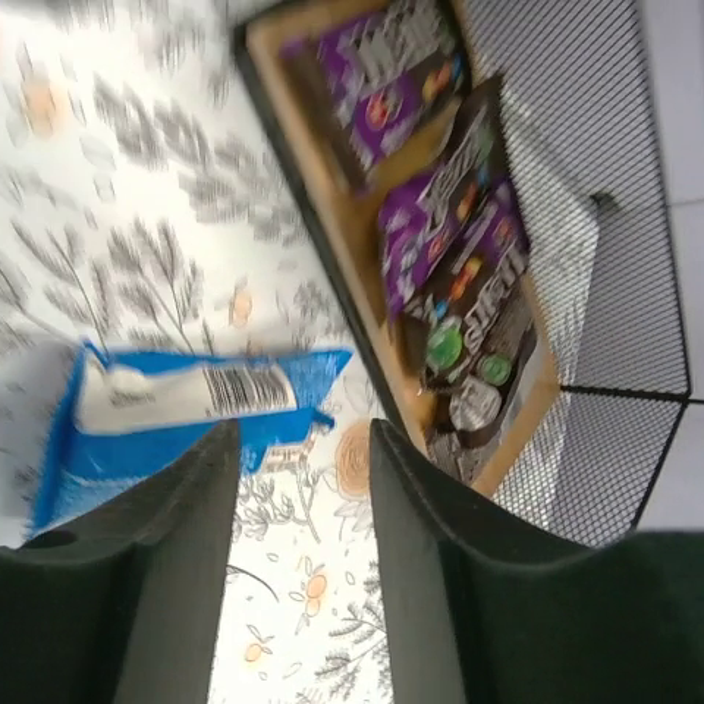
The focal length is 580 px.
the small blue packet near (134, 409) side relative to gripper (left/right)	left
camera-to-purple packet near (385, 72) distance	9.6 inches
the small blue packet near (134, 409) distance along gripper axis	1.0 inches
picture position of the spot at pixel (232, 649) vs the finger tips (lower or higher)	lower
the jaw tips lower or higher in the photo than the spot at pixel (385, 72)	lower
